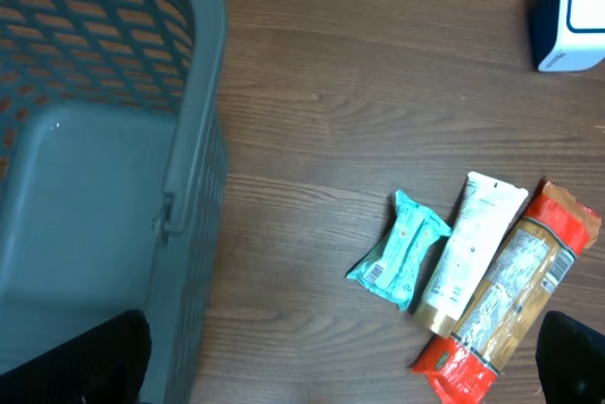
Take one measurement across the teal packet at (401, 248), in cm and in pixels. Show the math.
Real size ≈ 12.2 cm
Endpoints: (375, 293), (427, 207)
Apparent size = √((427 − 375)² + (293 − 207)²) = 100 px
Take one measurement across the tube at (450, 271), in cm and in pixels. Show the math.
Real size ≈ 20.4 cm
Endpoints: (422, 323), (499, 181)
Apparent size = √((499 − 422)² + (323 − 181)²) = 162 px
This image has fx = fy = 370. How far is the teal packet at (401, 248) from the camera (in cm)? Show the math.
Distance = focal length × real size / apparent size = 370 × 12.2 / 100 = 45.1 cm
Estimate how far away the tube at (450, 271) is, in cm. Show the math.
Distance = focal length × real size / apparent size = 370 × 20.4 / 162 = 46.6 cm
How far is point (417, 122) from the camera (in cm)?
50.2
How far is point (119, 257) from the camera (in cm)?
43.7
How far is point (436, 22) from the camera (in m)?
0.525
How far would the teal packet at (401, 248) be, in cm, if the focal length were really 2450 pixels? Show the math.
Distance = focal length × real size / apparent size = 2450 × 12.2 / 100 = 298.9 cm
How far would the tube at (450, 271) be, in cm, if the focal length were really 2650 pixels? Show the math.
Distance = focal length × real size / apparent size = 2650 × 20.4 / 162 = 333.7 cm
